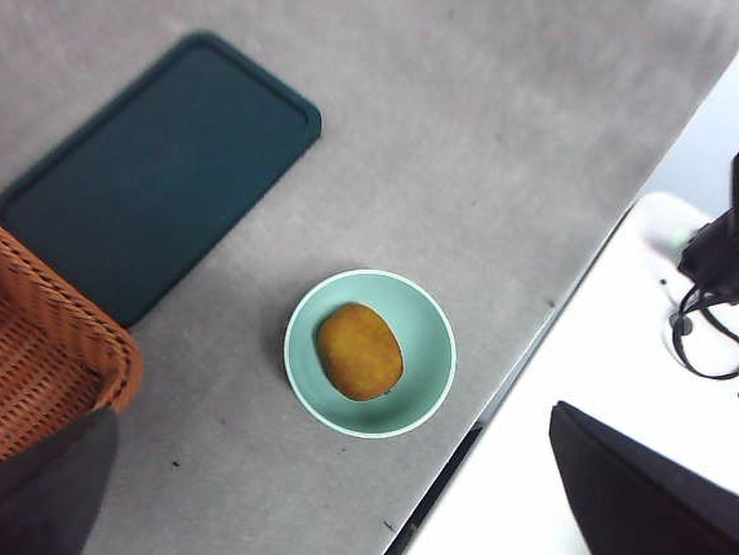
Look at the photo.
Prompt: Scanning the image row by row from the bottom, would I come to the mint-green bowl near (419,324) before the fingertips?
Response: no

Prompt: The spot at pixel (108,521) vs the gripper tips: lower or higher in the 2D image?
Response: lower

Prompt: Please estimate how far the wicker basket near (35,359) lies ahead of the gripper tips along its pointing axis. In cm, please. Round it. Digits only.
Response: 28

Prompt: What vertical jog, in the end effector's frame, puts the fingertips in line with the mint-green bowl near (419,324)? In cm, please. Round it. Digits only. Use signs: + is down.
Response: 11

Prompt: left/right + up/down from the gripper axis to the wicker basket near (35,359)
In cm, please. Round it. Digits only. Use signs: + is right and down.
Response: [-22, 14]

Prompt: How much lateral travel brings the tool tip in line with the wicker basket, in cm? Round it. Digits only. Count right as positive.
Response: -22

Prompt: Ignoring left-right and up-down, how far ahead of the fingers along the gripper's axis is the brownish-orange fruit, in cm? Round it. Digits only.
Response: 27

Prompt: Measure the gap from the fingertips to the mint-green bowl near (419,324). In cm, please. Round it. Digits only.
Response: 32

